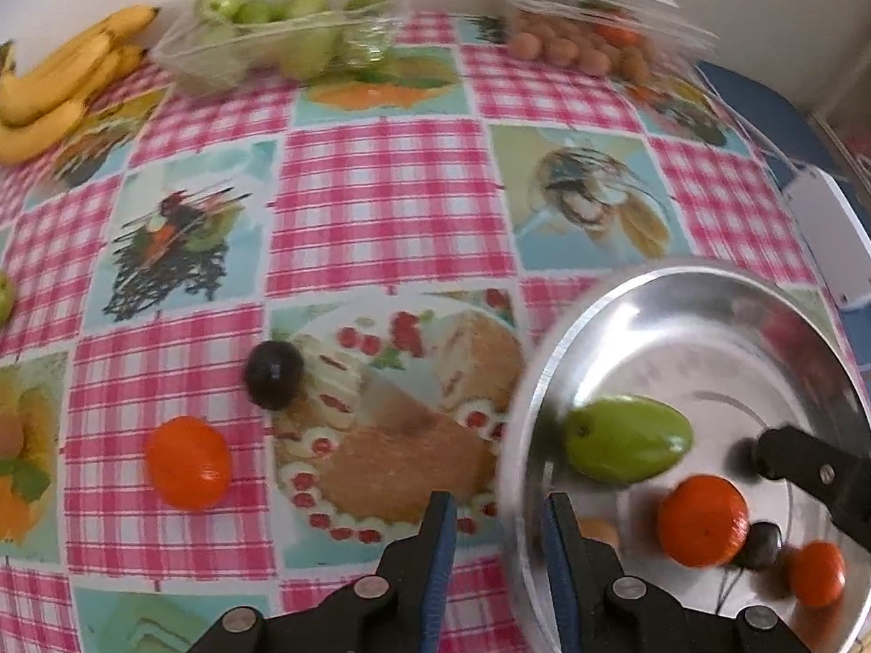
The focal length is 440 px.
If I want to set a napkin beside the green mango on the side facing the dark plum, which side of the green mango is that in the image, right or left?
left
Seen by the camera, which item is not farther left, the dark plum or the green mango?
the green mango
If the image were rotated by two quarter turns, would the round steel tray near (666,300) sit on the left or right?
left
